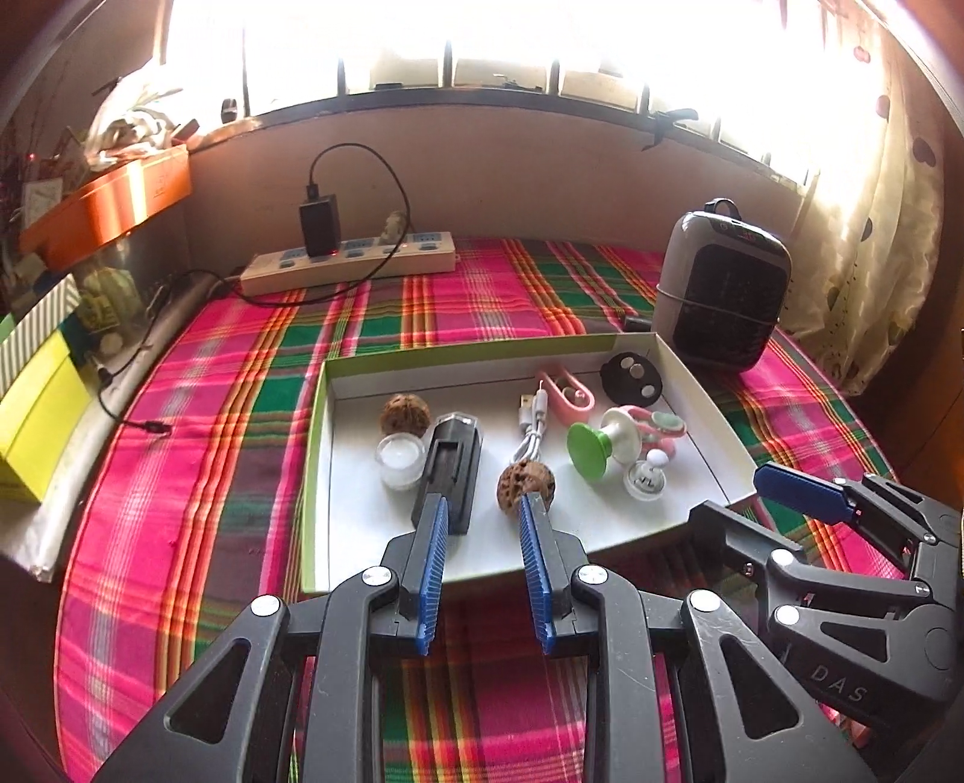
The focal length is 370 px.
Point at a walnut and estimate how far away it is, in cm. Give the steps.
Location: (406, 411)
Edges: (381, 413), (430, 416)
Apparent span = sqrt((430 - 381)**2 + (416 - 413)**2) = 49 px
True span ~ 2.7 cm
Depth = focal length * true span / apparent span = 370 * 2.7 / 49 = 20.4 cm
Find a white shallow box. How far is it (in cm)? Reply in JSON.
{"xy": [349, 515], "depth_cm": 18.2}
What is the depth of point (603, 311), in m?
0.348
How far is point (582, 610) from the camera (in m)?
0.072
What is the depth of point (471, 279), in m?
0.386
